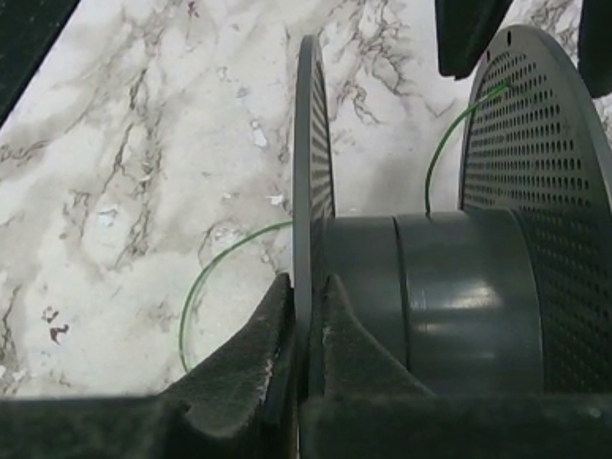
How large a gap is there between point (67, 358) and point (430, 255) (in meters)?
0.218

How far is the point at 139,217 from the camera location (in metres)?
0.352

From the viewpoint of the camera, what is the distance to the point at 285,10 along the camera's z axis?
40.6 centimetres

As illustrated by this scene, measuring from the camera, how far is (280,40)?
39.6 centimetres

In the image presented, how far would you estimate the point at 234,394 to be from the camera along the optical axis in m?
0.082

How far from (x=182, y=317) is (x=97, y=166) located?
10.8 centimetres

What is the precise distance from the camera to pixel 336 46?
0.392 meters

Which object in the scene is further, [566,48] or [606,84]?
[566,48]

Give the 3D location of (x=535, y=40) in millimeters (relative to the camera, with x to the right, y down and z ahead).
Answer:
(62, -52, 164)

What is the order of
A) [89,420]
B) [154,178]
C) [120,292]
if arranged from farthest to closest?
[154,178], [120,292], [89,420]

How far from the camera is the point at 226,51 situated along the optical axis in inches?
15.55

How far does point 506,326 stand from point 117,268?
0.234 meters

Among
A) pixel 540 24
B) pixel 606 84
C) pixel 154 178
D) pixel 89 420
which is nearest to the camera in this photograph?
pixel 89 420

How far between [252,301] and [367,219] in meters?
0.141

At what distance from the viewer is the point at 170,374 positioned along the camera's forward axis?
1.036ft

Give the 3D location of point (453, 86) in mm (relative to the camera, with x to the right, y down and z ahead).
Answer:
(90, -88, 374)

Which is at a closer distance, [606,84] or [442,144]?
[606,84]

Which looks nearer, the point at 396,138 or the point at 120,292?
the point at 120,292

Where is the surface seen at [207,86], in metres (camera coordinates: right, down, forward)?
(-0.060, -0.089, 0.385)

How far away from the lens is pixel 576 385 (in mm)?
139

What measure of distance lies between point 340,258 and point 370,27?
25.7 centimetres

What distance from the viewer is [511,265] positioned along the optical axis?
171 mm

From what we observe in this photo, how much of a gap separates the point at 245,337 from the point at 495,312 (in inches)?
3.48
